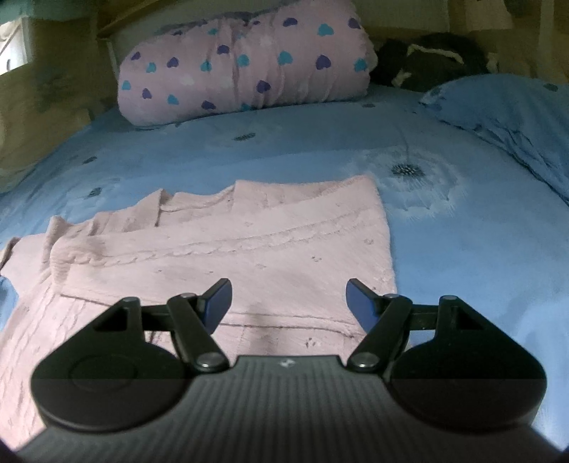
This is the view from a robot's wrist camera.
What distance separates the blue bedsheet located at [462, 249] from the camera? -> 208 mm
Please verify whether the lens is less than 200 mm from point [344, 43]. (yes/no) -> No
Tell me how far into the scene the pink knit cardigan located at [227, 249] sits, measured from the camera. -> 256 mm
